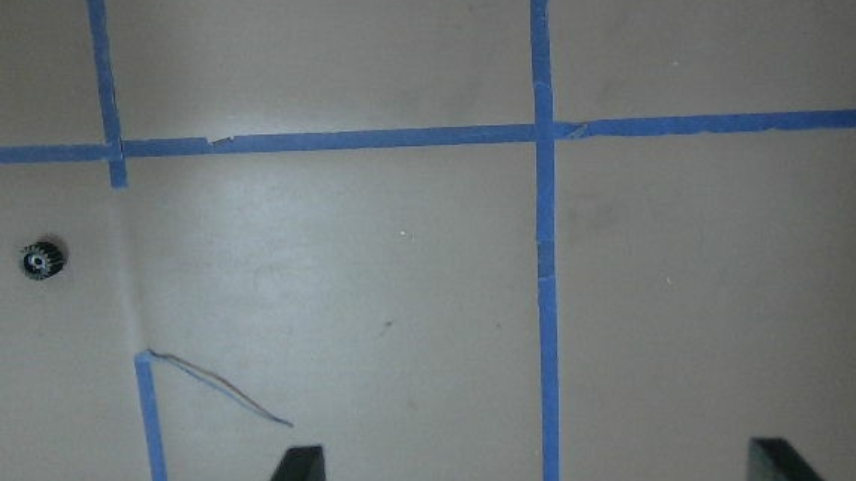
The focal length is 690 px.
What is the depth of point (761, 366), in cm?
40.4
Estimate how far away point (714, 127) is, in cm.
37.9
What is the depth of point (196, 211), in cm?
40.5
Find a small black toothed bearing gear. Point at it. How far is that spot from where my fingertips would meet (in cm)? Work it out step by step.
Where the fingertips would meet: at (532, 457), depth ≈ 16.0 cm
Small black toothed bearing gear: at (41, 259), depth ≈ 40.9 cm
Ahead = object depth - fingertip depth = 40.9 - 16.0 = 24.9 cm
Right of the fingertips ≈ -27.1 cm
Down from the fingertips ≈ -2.7 cm
Straight-line distance = √(ahead² + right² + down²) = √(24.9² + (-27.1)² + (-2.7)²) = 36.9 cm
